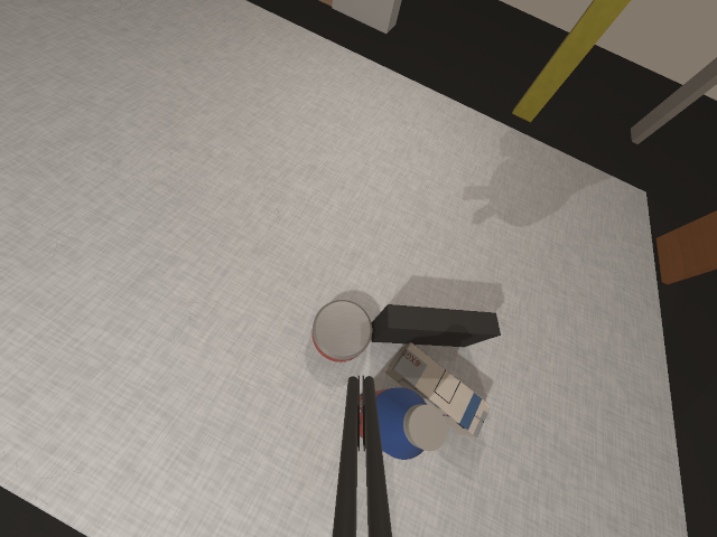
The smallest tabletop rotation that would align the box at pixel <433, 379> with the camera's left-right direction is 37°.
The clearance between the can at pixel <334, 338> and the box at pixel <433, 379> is 44 mm.
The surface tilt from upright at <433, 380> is 90°.
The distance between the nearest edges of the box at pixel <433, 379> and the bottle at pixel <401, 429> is 27 mm.
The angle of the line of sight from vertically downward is 28°.
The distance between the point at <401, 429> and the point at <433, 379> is 158 mm.
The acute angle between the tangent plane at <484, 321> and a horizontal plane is 0°.
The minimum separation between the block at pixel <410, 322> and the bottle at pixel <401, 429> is 68 mm.
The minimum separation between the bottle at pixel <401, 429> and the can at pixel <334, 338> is 46 mm.
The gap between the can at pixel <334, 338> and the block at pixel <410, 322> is 6 mm.
